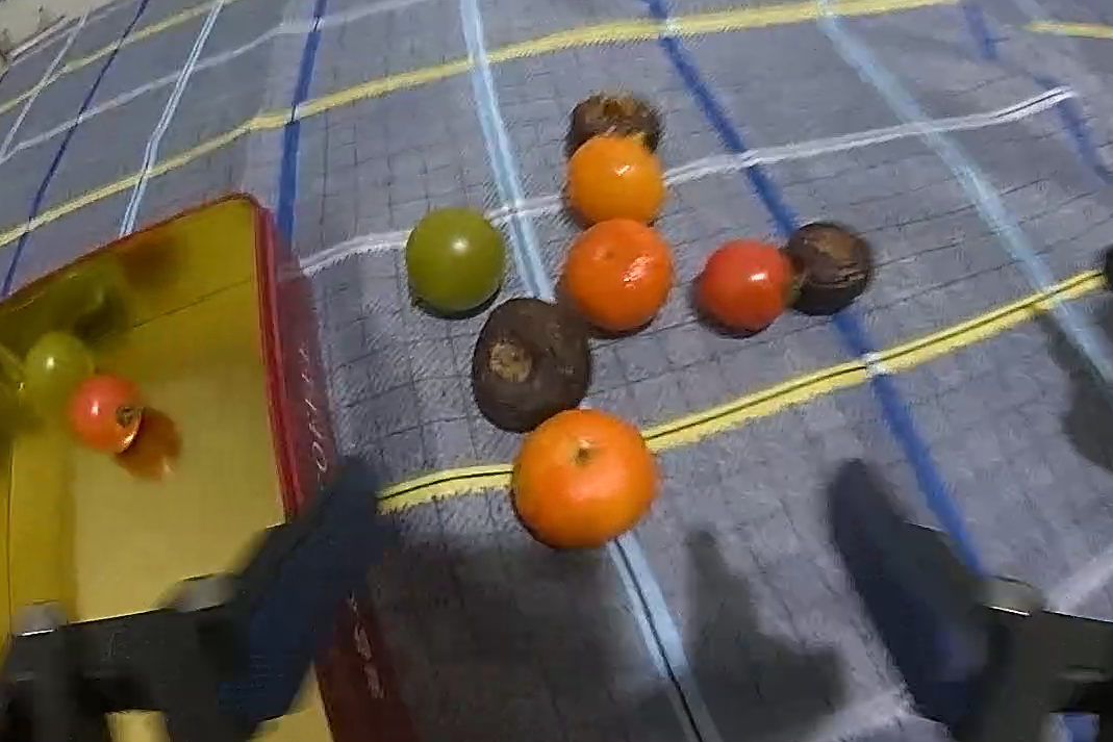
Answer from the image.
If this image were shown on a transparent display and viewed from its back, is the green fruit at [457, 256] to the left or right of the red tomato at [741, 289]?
right
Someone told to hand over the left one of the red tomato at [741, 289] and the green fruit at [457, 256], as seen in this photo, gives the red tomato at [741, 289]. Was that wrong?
yes
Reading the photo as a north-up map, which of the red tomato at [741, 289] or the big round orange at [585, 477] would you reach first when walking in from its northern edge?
the red tomato
